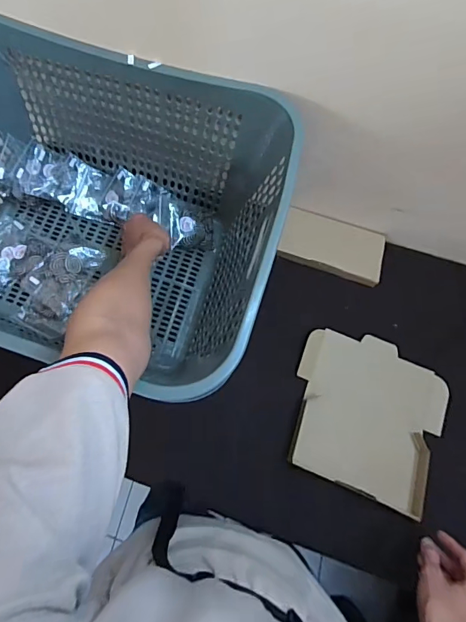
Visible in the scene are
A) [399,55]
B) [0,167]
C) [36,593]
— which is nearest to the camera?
[36,593]

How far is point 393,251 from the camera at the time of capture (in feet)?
2.791

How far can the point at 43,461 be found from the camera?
0.816 feet

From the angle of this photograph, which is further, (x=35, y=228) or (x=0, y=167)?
(x=35, y=228)

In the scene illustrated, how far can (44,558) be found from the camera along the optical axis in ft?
0.704

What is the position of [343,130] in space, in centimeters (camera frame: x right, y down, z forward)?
(19.2, -32.4, 70.8)

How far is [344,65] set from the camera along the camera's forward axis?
0.672 metres

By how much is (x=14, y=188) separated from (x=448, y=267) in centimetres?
84.9

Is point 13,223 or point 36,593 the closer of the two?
point 36,593

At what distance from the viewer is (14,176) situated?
0.718m

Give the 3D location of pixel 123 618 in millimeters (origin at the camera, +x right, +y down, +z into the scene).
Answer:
(-60, 153, 251)

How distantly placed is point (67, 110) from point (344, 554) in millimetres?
879

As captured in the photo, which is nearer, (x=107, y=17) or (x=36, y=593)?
(x=36, y=593)

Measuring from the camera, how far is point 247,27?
663mm

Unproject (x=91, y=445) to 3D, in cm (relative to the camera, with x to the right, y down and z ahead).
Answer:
(-9.0, 7.8, 27.5)

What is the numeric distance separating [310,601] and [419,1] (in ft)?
2.646

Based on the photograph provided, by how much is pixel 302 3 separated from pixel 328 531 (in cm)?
87.6

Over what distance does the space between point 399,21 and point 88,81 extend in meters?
0.507

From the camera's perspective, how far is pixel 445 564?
2.266ft

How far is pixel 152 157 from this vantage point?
741 mm

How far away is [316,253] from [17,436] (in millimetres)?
667

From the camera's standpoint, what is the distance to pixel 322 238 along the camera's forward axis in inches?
32.83

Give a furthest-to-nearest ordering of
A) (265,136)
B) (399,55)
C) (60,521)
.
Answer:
1. (399,55)
2. (265,136)
3. (60,521)
